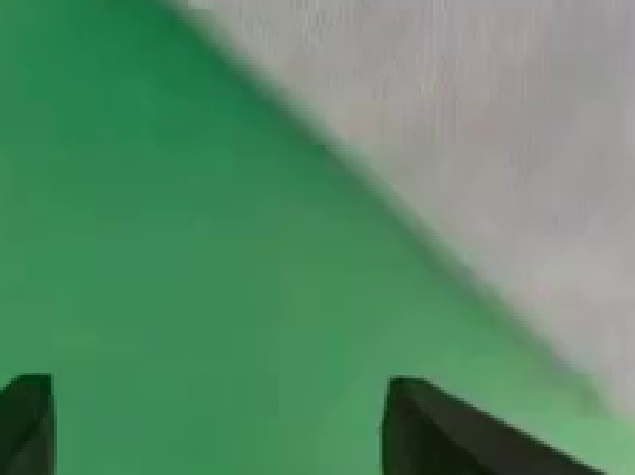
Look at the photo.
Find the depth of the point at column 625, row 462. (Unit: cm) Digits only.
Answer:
20.9
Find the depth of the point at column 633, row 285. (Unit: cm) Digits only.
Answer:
19.2
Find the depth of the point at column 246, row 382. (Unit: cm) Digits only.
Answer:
18.5
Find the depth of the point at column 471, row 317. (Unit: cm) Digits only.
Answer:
18.9
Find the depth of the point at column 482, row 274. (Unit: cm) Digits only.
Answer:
18.6
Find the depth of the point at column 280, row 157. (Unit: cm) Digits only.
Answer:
16.9
